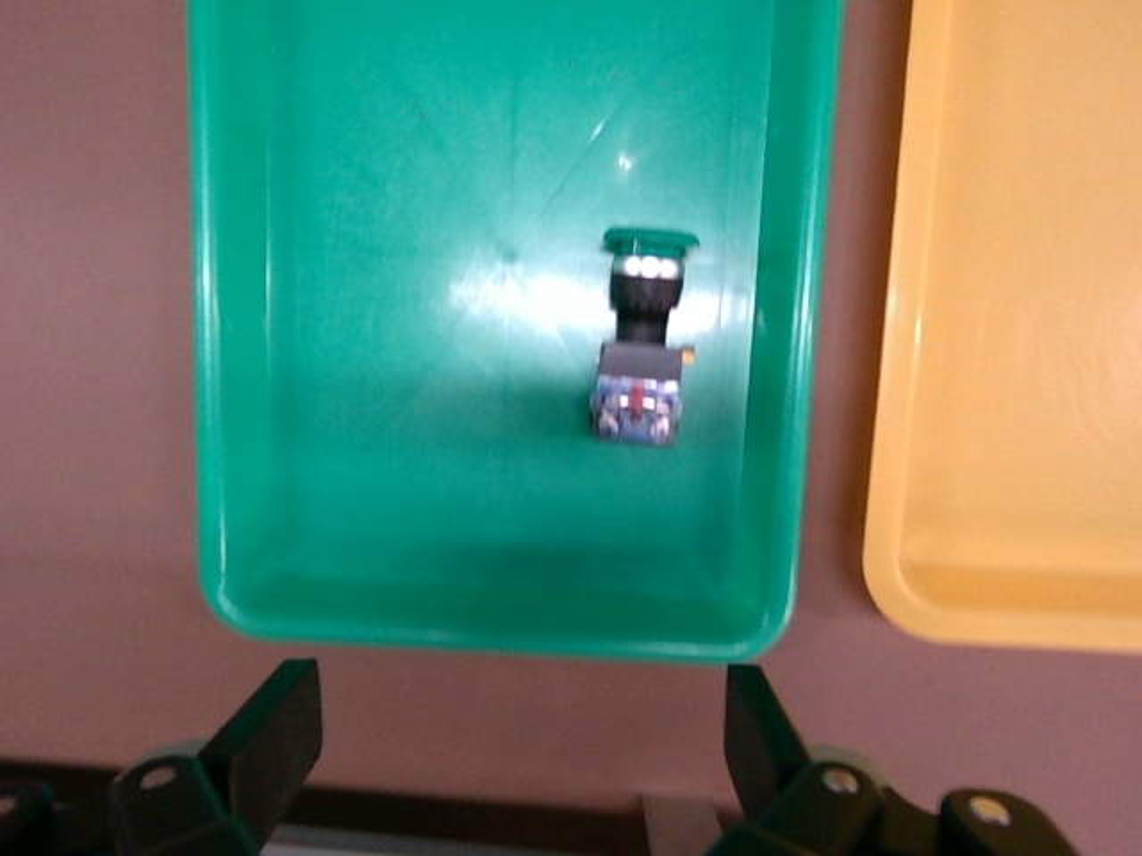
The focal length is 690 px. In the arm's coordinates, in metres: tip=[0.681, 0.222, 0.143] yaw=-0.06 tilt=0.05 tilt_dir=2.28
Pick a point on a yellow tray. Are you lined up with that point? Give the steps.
Yellow tray: at (1005, 530)
Spot straight below the gripper: (559, 538)
Gap right in the picture ≈ 0.197 m
Gap up in the picture ≈ 0.003 m
Picture right, in the arm's axes = (cos(yaw), sin(yaw)) = (cos(-0.06), sin(-0.06)) = (0.998, -0.060)
Picture up, in the arm's axes = (-sin(yaw), cos(yaw)) = (0.060, 0.998)
Move = gap right × picture right + gap up × picture up = 0.197 × (0.998, -0.060) + 0.003 × (0.060, 0.998) = (0.197, -0.009) m
Target = tip + move = (0.681, 0.222) + (0.197, -0.009) = (0.878, 0.213) m
Length of the move = √(0.197² + (-0.009)²) = 0.197 m
Lined up (within 0.02 m)? 0.197 ≥ 0.02, so no
